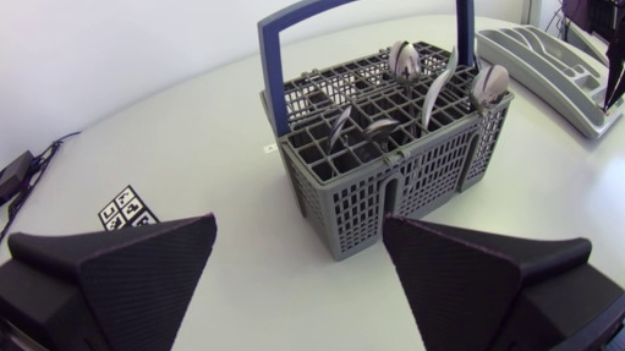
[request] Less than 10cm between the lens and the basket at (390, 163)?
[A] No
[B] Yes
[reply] [A]
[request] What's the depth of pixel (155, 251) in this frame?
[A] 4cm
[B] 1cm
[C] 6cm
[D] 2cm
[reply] [C]
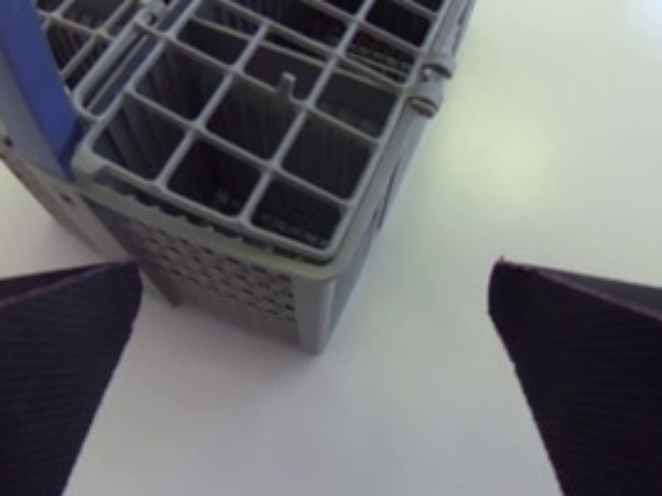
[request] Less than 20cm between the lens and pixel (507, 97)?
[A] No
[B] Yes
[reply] [A]
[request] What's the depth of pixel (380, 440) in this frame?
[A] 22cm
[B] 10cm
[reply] [A]
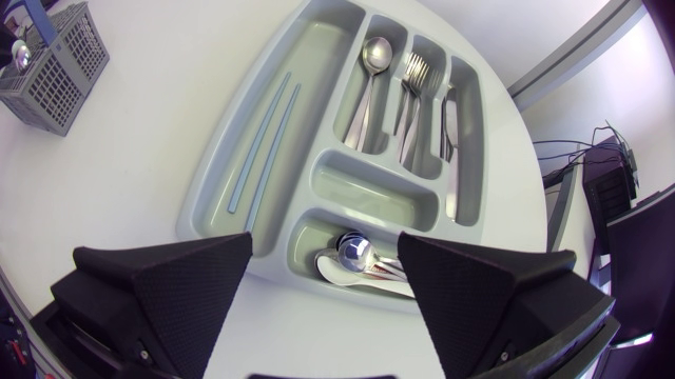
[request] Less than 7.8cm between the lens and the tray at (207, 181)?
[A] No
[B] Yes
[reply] [A]
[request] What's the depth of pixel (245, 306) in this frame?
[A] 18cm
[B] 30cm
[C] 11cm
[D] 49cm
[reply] [A]
